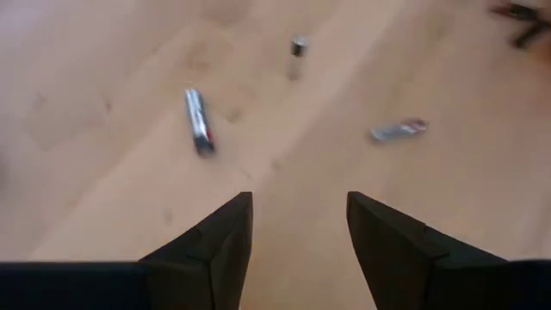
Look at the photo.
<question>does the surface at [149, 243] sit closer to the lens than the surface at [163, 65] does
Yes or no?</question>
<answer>yes</answer>
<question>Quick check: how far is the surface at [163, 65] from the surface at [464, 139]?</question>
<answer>27.0 cm</answer>
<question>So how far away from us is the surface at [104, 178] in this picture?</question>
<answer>20.9 cm</answer>
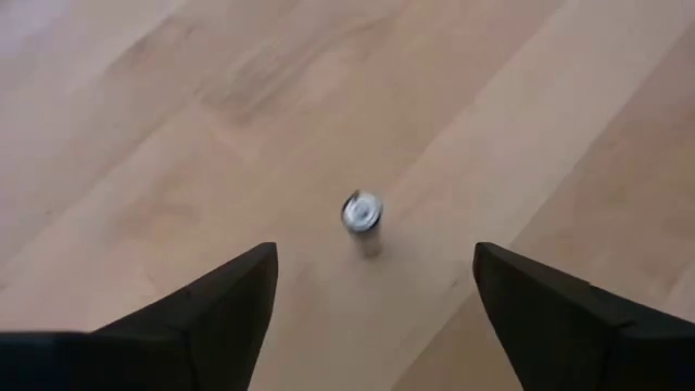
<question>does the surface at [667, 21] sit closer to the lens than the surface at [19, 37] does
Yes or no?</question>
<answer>yes</answer>
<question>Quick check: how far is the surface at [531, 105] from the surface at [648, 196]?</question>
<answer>5.6 cm</answer>
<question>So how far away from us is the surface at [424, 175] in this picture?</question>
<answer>14.4 cm</answer>
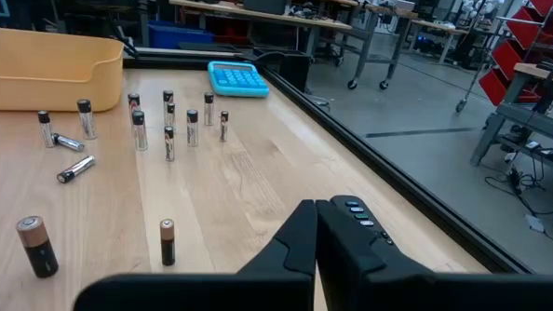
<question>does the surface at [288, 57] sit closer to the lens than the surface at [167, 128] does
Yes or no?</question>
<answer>no</answer>
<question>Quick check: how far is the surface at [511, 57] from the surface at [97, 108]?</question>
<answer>369.3 cm</answer>
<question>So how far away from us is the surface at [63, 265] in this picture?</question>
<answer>22.3 cm</answer>
